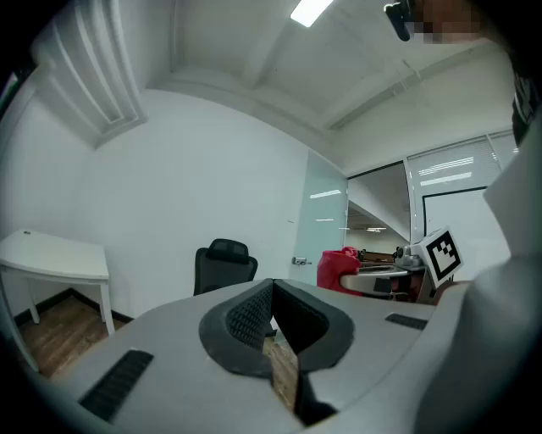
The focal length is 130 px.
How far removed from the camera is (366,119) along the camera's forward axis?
1.712m

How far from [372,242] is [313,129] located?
4847 millimetres

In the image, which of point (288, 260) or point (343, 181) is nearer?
point (288, 260)

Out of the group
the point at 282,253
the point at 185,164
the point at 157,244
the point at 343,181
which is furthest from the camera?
the point at 343,181

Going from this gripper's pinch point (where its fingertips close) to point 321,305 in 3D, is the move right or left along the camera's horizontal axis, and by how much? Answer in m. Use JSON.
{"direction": "right", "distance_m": 0.022}

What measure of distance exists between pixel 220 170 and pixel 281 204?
728 mm

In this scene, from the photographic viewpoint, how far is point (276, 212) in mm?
1374

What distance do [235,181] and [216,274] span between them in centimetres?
86.5

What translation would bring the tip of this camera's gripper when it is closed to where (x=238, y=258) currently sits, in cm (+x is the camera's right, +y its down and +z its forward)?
(-28.3, 30.1, 91.0)

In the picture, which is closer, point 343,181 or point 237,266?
point 237,266

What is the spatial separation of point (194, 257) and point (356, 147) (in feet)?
9.074

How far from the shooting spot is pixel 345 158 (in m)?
1.936

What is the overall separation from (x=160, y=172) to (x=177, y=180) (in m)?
0.191

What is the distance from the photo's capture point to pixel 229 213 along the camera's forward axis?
1168 millimetres

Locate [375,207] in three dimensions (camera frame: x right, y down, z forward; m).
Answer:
(2.665, -0.239, 2.739)

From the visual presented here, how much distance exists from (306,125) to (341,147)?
778mm

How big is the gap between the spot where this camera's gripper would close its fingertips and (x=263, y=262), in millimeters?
1224

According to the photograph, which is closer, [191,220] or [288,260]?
[191,220]

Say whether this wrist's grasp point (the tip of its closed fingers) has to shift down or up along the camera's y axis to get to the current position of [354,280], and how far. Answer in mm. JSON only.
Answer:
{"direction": "down", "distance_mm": 43}

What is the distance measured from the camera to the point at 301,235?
4.786 ft

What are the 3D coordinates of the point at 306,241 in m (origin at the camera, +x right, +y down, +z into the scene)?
(0.424, 0.294, 1.477)

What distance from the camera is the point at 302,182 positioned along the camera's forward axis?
61.58 inches

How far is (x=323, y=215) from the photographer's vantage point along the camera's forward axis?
160.7cm

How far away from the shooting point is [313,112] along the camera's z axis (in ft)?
6.559

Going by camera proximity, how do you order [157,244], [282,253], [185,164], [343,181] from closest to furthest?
1. [157,244]
2. [185,164]
3. [282,253]
4. [343,181]

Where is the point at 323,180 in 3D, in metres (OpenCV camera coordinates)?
(0.739, -0.502, 1.690)

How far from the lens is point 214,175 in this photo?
113.2 centimetres
